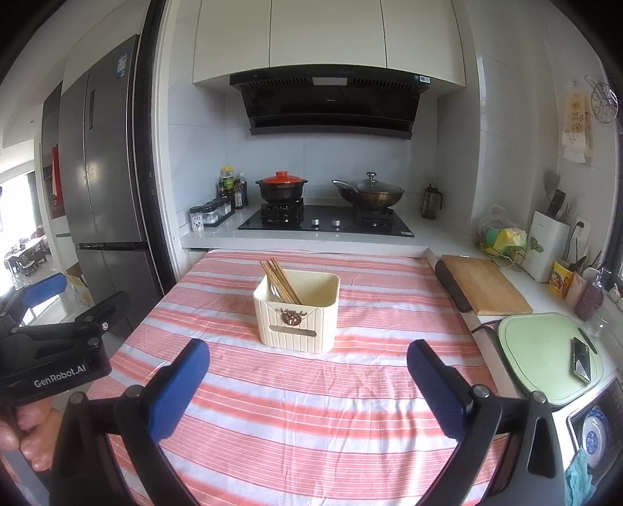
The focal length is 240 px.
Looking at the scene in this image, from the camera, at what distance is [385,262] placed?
2.723ft

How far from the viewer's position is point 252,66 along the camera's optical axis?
2.408 feet

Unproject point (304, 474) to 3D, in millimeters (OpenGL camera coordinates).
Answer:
(-4, -299, -252)

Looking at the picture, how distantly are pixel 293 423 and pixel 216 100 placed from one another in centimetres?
146.5

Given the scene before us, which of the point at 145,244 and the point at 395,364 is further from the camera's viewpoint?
the point at 145,244

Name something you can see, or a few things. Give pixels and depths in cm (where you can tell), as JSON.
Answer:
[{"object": "green board", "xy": [545, 350]}, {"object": "chopsticks", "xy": [278, 278], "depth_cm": 52.6}]

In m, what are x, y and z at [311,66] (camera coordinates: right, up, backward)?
(0.018, 0.843, -0.729)

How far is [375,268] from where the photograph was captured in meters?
0.792

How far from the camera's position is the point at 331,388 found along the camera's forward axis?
40.0cm

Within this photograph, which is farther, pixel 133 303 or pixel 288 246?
pixel 133 303

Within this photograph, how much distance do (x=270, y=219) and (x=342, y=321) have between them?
0.681 meters

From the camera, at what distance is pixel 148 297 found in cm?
105.7

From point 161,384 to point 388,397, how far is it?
0.406m

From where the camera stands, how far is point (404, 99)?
877mm

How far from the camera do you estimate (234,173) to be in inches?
52.43

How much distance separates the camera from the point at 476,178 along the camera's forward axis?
0.758 m

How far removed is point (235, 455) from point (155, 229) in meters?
0.911

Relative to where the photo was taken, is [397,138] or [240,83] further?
[397,138]
